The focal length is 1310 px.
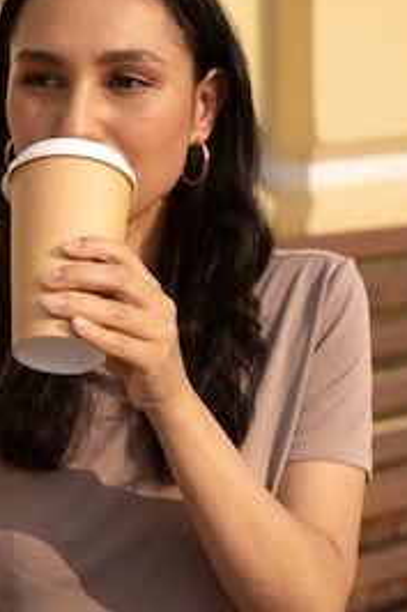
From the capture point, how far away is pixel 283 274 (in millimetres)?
1695

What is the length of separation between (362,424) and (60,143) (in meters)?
0.57

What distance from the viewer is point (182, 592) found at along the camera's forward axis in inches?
60.7

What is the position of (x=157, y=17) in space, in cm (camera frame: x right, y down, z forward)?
(-5, -33, 155)

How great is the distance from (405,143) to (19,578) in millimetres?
2094

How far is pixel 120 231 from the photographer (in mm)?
1303

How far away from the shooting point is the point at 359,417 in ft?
5.31

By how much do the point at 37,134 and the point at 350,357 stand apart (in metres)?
0.47

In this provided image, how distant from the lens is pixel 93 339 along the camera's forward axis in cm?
125

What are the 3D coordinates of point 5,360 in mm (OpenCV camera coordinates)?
(-246, 67, 1616)

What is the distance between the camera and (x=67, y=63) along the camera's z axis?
1.51 meters

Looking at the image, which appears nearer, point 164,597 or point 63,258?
point 63,258

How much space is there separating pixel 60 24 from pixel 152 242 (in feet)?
1.12

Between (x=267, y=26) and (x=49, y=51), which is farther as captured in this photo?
(x=267, y=26)

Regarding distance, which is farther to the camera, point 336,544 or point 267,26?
point 267,26

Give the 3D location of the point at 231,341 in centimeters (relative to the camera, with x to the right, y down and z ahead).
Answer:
(3, 4, 163)

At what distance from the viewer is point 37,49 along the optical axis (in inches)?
60.0

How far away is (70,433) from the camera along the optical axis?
1573mm

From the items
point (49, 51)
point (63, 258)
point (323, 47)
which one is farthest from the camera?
point (323, 47)

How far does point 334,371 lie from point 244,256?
19 centimetres

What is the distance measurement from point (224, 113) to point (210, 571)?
59cm

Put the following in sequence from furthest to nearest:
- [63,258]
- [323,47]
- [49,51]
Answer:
[323,47] > [49,51] > [63,258]

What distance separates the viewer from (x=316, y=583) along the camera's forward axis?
1505 millimetres
